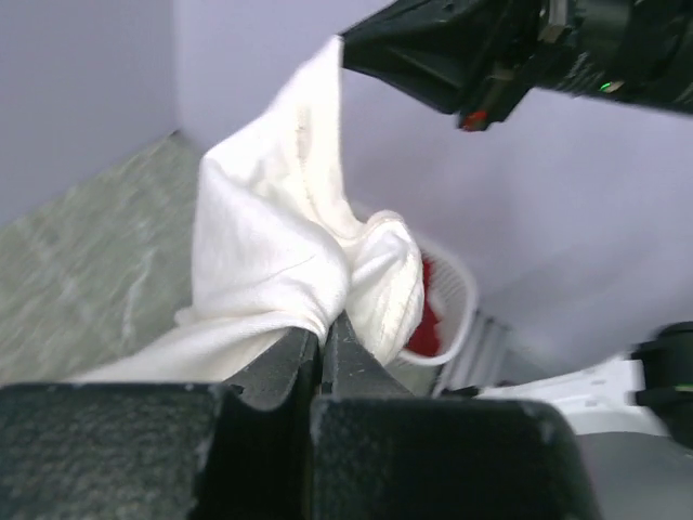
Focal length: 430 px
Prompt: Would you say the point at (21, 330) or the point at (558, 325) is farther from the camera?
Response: point at (558, 325)

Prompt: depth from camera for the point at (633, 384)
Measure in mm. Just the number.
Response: 367

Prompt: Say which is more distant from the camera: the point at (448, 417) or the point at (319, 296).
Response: point at (319, 296)

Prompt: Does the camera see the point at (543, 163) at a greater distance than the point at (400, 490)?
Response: Yes.

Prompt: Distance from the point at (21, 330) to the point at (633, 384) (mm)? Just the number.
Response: 728

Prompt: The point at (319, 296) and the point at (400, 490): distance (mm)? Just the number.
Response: 94

